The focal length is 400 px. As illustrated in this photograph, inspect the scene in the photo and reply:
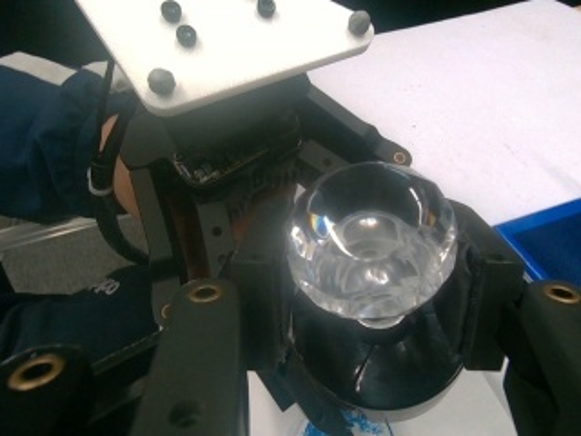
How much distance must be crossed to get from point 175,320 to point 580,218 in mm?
237

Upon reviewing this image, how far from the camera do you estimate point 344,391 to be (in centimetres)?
8.7

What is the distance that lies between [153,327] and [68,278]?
1.017 metres

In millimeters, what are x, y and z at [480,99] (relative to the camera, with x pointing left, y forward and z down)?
(-169, 335, -106)

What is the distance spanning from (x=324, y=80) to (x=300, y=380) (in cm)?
34.3

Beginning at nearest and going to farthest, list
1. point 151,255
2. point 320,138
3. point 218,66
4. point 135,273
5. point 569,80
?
point 218,66 → point 151,255 → point 320,138 → point 135,273 → point 569,80

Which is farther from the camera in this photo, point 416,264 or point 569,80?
point 569,80

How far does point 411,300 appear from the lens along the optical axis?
0.254 feet

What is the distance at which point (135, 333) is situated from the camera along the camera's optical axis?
10.23 inches

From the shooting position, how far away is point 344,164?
0.502 feet

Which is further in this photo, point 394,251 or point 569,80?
point 569,80

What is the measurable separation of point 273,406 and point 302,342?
0.358ft

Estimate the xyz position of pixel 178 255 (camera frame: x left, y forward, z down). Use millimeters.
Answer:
(36, 132, 12)

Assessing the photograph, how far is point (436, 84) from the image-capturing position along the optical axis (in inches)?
14.14

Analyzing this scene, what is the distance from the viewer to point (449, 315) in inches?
3.30

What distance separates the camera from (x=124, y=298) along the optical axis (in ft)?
0.917

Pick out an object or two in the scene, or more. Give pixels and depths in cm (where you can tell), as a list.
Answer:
- blue-sleeved forearm (24,128): 22.9 cm
- clear knob (371,242)

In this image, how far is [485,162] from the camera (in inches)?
10.89
